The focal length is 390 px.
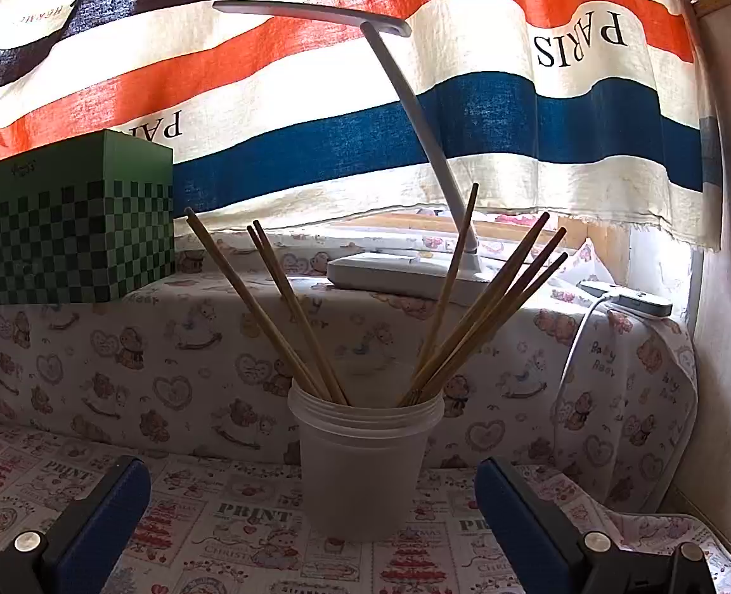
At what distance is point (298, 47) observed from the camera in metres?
0.332

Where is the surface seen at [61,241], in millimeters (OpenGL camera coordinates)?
(-227, 51, -229)

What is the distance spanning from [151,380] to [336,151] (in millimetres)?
271

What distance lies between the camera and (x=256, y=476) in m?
0.280

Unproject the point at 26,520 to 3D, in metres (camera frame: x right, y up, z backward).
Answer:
(-0.238, -0.153, -0.162)

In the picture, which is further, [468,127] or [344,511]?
[468,127]

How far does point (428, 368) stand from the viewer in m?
0.211

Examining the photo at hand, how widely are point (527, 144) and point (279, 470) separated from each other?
32.4 centimetres

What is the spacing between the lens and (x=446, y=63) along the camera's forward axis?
0.264m

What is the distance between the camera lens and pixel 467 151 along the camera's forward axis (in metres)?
0.280

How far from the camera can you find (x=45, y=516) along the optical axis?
0.569 feet

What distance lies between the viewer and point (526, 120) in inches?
10.17

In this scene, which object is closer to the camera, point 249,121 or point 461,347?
point 461,347

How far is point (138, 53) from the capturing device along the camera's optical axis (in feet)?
0.998

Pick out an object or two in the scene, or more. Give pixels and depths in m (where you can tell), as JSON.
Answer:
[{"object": "translucent white plastic cup", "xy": [362, 469], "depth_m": 0.203}, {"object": "white cable", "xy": [572, 349]}, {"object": "white desk lamp", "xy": [396, 273], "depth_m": 0.288}]

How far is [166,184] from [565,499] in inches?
17.85

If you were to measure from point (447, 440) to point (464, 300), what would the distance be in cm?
11.8

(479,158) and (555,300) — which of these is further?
(555,300)
